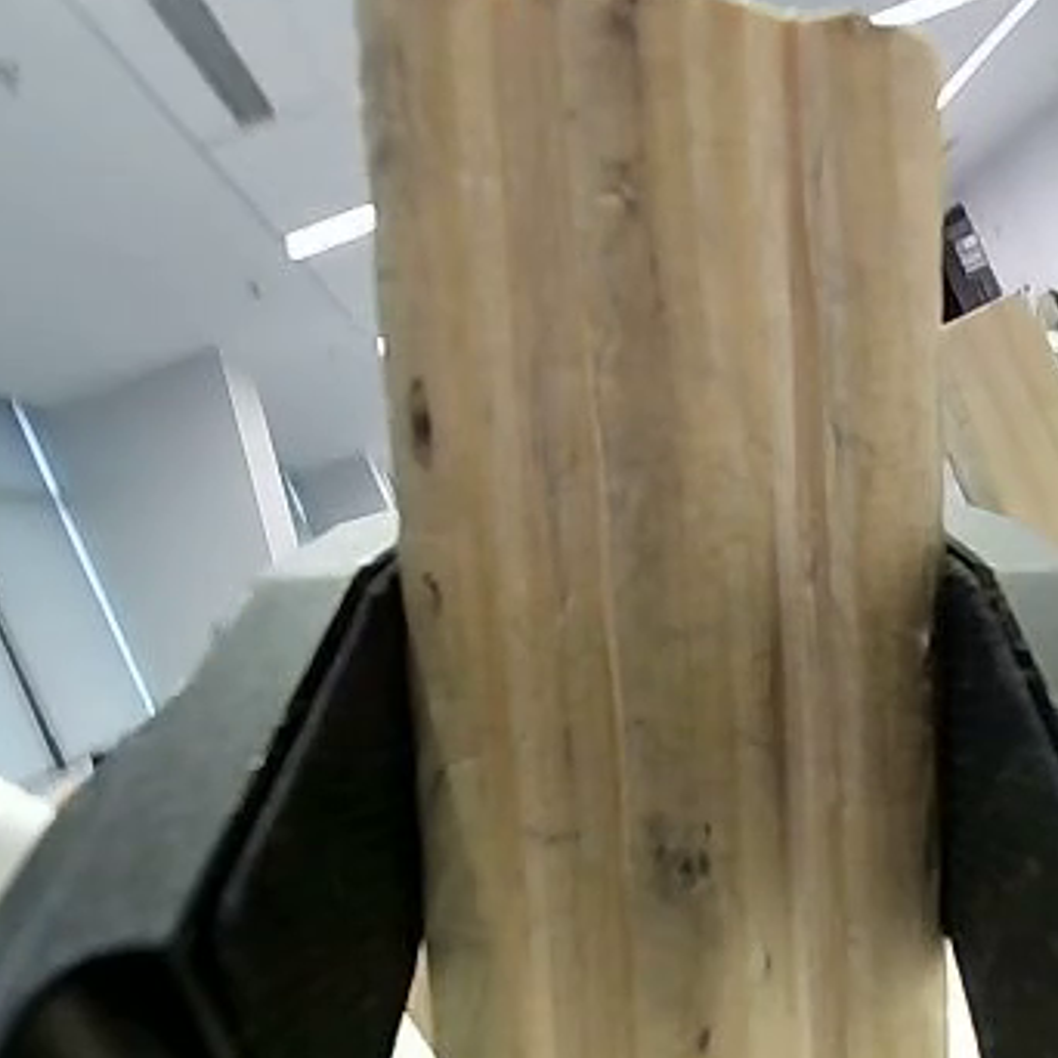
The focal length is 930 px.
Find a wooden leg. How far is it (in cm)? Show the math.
Pixel: (663, 199)
Opposite edges: (404, 569), (936, 565)
Apparent span = √((936 − 404)² + (569 − 565)²) = 532 px
Actual span ≈ 4.3 cm
Depth = focal length × actual span / apparent span = 930 × 4.3 / 532 = 7.5 cm
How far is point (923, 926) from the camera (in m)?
0.081
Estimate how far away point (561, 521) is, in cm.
7.3
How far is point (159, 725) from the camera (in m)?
0.062
